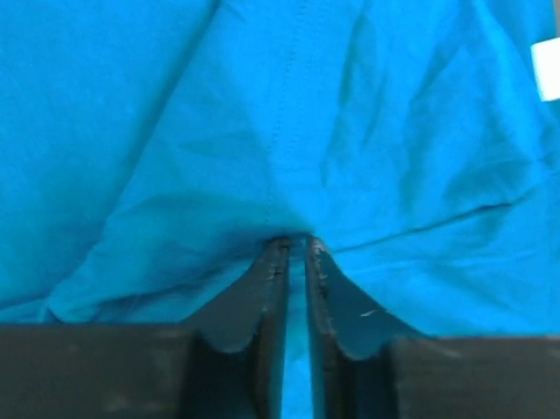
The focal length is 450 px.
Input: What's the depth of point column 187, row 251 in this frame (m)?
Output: Close to 0.132 m.
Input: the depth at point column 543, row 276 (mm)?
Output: That's 171 mm.
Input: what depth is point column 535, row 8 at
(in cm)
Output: Somewhere near 18.8 cm.
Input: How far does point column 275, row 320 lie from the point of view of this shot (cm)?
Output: Roughly 9.4 cm from the viewpoint.
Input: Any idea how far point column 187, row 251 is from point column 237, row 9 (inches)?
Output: Looks like 2.9 in.
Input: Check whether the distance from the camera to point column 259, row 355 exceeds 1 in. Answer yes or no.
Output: yes
